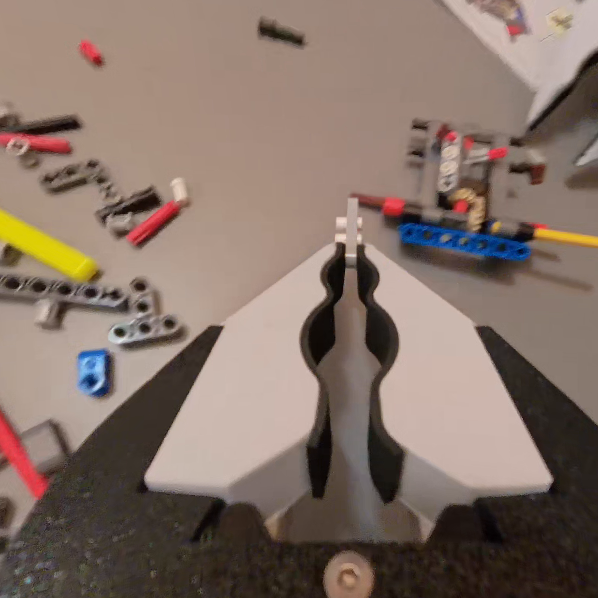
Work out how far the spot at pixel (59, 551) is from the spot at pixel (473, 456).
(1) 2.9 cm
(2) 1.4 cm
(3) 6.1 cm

3

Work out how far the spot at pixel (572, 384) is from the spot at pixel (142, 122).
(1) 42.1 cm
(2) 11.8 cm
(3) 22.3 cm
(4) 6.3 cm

3

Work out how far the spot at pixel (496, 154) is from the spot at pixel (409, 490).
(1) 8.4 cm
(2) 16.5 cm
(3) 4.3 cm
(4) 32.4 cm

2

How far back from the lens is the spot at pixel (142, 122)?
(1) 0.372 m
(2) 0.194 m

2

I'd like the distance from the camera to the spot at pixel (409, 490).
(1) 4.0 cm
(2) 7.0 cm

2

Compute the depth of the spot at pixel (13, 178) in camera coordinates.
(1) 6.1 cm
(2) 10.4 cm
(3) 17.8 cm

3

